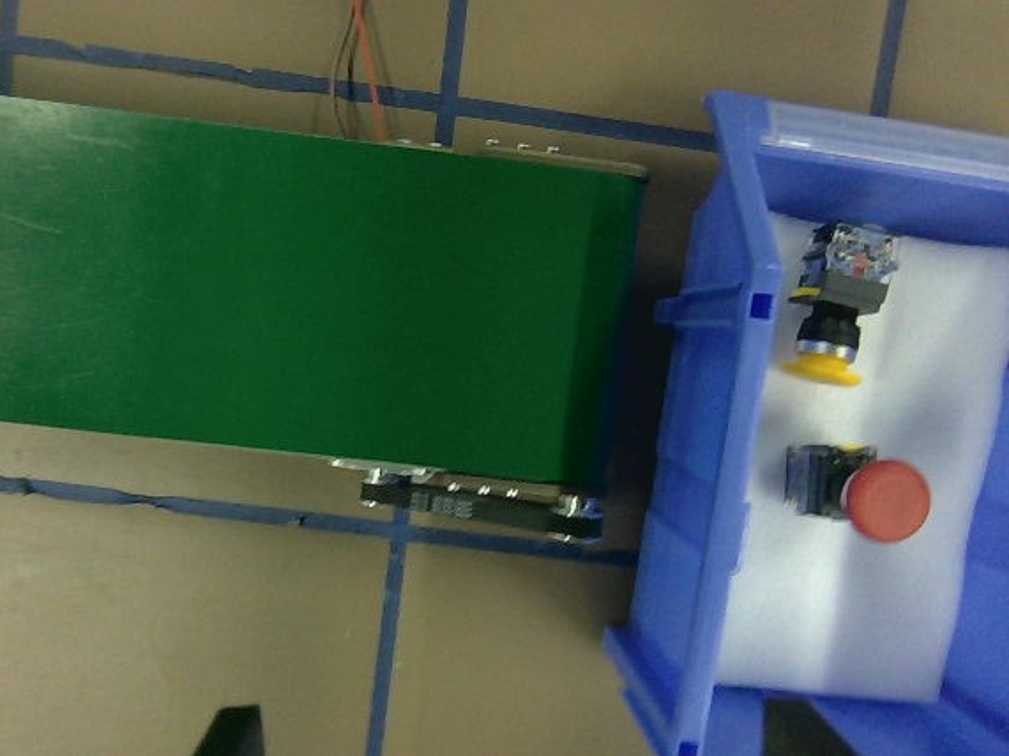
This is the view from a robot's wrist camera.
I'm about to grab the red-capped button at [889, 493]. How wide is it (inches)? about 1.5 in
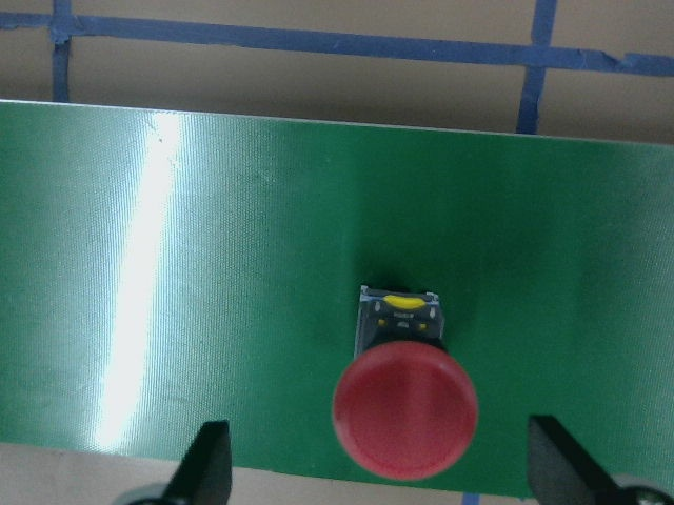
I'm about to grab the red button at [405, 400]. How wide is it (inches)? about 1.8 in
